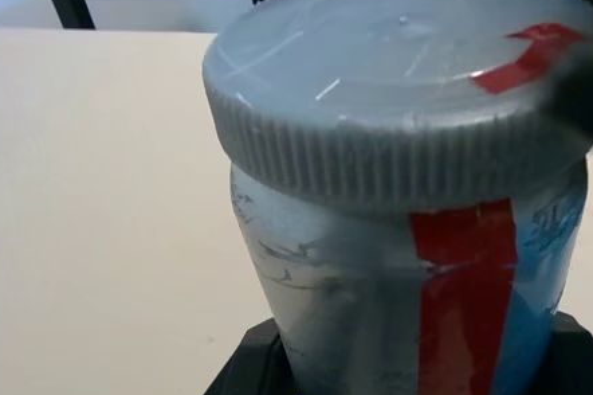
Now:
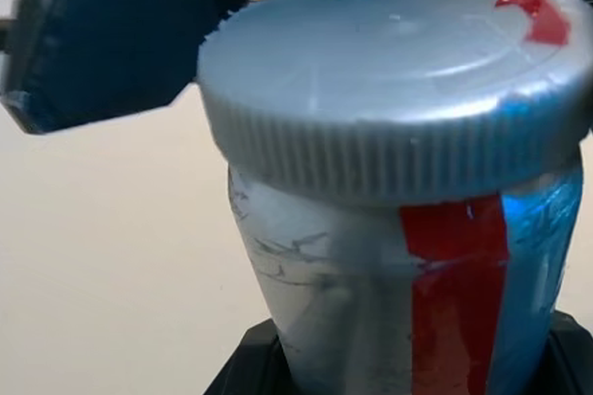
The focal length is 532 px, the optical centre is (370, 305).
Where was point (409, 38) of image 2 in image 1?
moved
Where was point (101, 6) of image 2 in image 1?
out of view
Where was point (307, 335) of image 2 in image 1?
on the gripper
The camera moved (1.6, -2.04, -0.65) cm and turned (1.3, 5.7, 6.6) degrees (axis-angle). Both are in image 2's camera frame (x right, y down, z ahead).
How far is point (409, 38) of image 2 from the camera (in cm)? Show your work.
Same point in image 1: it moved, so can't triangulate
Depth ≈ 7.1 cm
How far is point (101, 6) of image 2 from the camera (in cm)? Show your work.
Same point in image 1: out of view, so can't triangulate
Depth ≈ 8.7 cm
